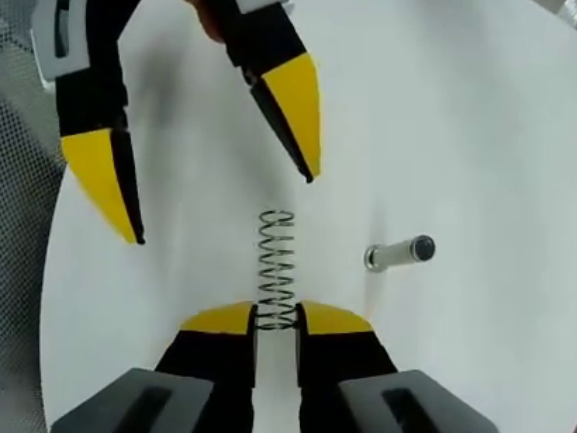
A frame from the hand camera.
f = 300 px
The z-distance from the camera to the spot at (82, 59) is 2.9 in.
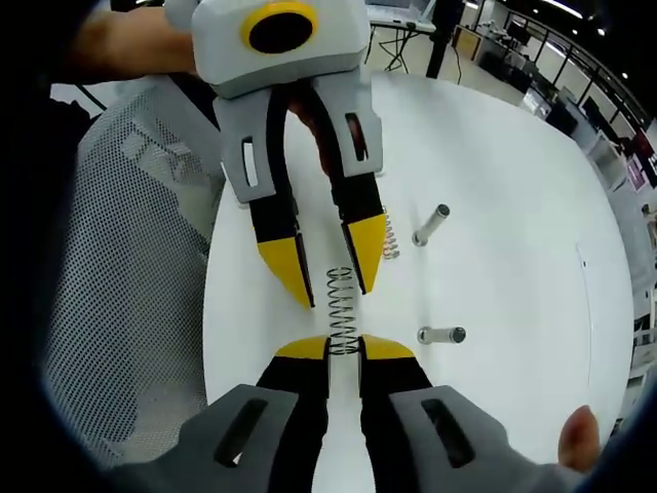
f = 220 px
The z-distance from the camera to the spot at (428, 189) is 9.2 in.
